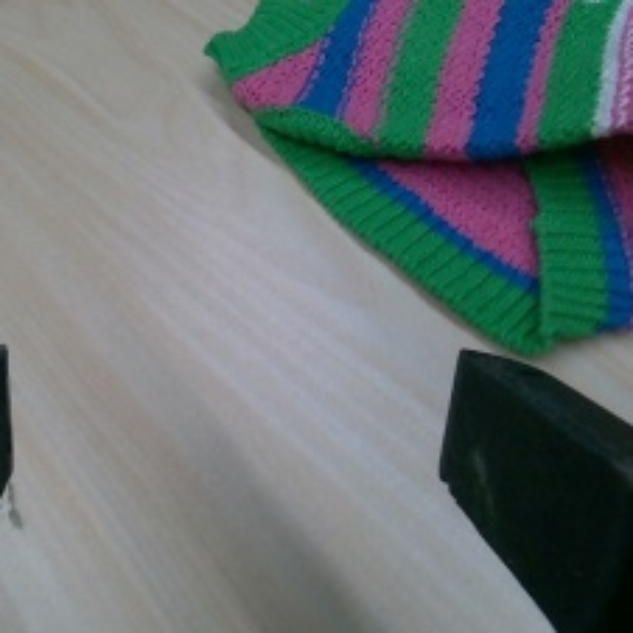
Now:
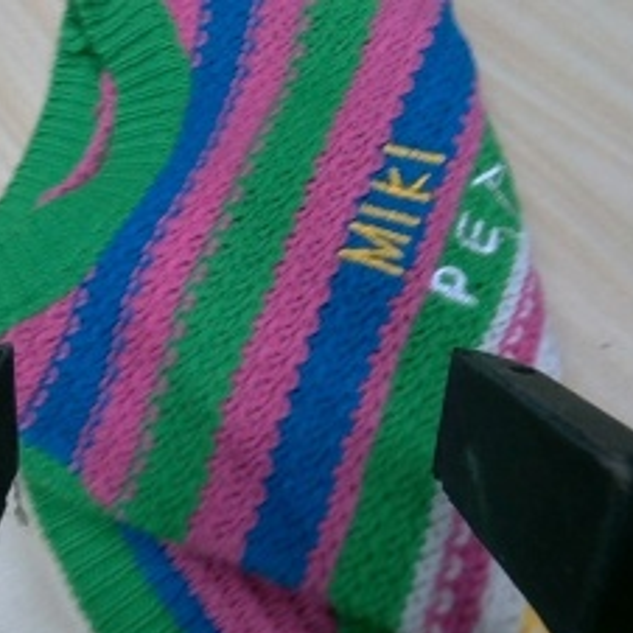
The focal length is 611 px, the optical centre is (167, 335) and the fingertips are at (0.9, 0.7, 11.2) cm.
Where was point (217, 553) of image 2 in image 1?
[448, 143]
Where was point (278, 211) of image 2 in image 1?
out of view
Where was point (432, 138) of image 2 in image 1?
out of view
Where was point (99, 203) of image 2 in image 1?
out of view
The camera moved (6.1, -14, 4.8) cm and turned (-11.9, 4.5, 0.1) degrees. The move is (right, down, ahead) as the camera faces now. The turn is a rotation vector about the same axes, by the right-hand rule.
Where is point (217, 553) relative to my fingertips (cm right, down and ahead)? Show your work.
In image 1: (448, 143)
Lens distortion: small
Corrected for the turn = (448, 143) rotated by (11.9, -4.5, -0.1) degrees = (414, 1)
Parallax in y = 1 - 553 = -552 px
Pixels from centre = 1 - 335 = -334 px
Depth = (focal length · move down - pixels from centre · move ahead) / parallax = (611 · (-14) - (-334) · 4.8) / (-552) = (-8554 - (-1603.2)) / (-552) = -6950.8 / (-552) = 12.6 cm
Right of the camera = (x - centre x) · depth / focal length = (217 - 167) · 12.6 / 611 = 1.0 cm
Down from the camera = (y - centre y) · depth / focal length = (553 - 335) · 12.6 / 611 = 4.5 cm
From the fingertips = (right, down, depth) - fingertips = (1.0, 4.5, 12.6) - (0.9, 0.7, 11.2) = (0.1, 3.8, 1.4) cm
If I closed now, would that point be between the fingertips? no
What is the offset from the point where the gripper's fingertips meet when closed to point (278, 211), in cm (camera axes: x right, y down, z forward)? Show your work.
In image 1: out of view, so can't triangulate
Estimated depth ≈ 14.1 cm
Right of the camera = (x - centre x) · depth / focal length = (278 - 167) · 14.1 / 611 = 2.6 cm
Down from the camera = (y - centre y) · depth / focal length = (211 - 335) · 14.1 / 611 = -2.9 cm
From the fingertips = (right, down, depth) - fingertips = (2.6, -2.9, 14.1) - (0.9, 0.7, 11.2) = (1.7, -3.6, 2.9) cm
If I closed now, would that point be between the fingertips? no
